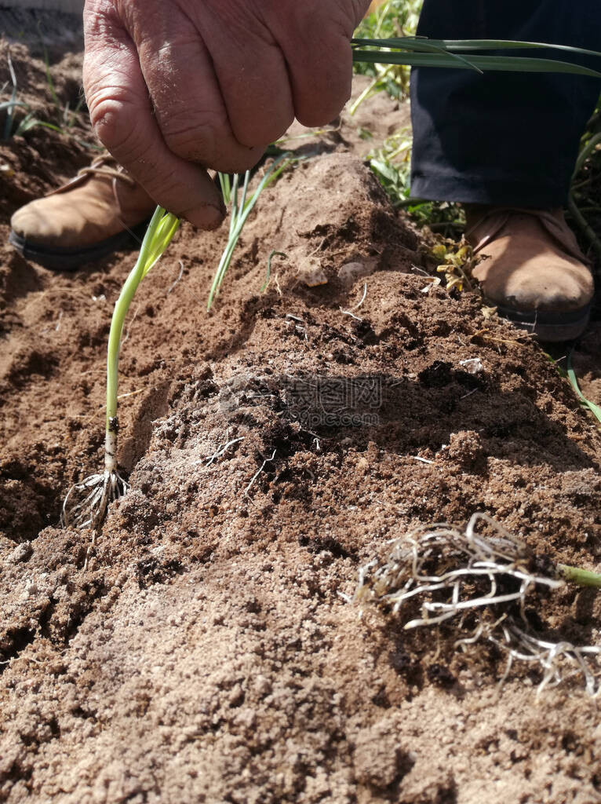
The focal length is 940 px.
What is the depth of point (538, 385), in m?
0.645
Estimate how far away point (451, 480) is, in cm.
53.8
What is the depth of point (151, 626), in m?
0.502
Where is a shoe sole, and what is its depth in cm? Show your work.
Position in the image: (77, 254)
Edges: (20, 253), (140, 241)
Span in pixels = √((140 - 20)² + (253 - 241)²) = 121 px
Actual span ≈ 11.2 cm
Depth = focal length × actual span / span in pixels = 940 × 11.2 / 121 = 87.0 cm
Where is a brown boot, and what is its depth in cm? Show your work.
Position in the image: (82, 219)
Edges: (15, 247), (143, 191)
Span in pixels = √((143 - 15)² + (247 - 191)²) = 140 px
Actual span ≈ 13.3 cm
Depth = focal length × actual span / span in pixels = 940 × 13.3 / 140 = 89.3 cm
